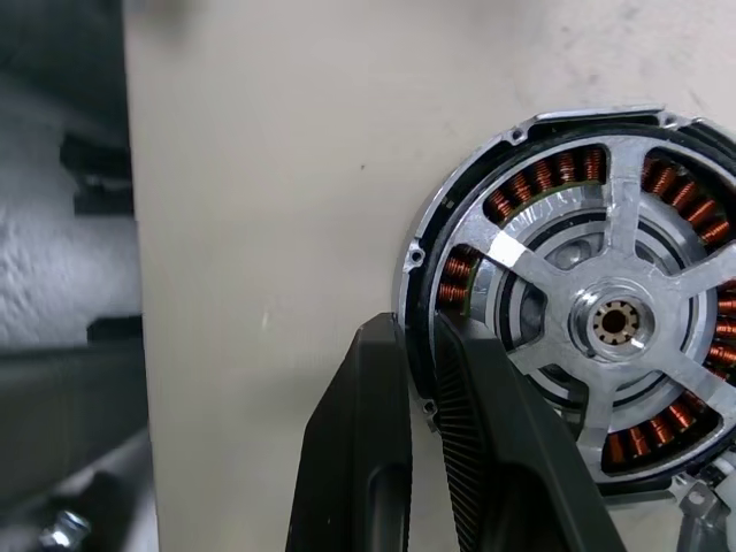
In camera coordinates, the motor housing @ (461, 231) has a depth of 11 cm.
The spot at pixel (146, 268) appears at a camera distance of 11 cm.
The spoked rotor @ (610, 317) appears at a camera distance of 10 cm.
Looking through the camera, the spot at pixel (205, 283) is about 11 cm away.
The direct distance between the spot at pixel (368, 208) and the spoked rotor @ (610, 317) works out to 6 cm.
